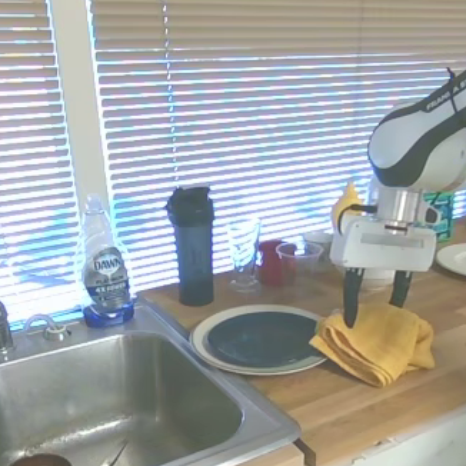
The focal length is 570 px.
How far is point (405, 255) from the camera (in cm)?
92.9
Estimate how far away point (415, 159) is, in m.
0.73
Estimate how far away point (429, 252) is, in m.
0.95
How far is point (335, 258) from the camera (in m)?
0.88
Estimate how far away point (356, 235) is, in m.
0.87
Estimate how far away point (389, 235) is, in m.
0.91
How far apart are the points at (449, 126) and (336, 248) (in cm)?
24.6
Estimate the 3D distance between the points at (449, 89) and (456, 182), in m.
0.15
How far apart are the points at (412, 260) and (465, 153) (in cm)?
21.0
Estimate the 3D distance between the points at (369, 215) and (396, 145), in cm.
16.4
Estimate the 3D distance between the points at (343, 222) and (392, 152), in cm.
14.9
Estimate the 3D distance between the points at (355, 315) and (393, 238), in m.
0.14
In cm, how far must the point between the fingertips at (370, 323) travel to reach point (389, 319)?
4.1
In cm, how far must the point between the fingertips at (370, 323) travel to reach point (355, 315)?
5.2
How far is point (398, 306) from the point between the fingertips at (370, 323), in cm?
5.5
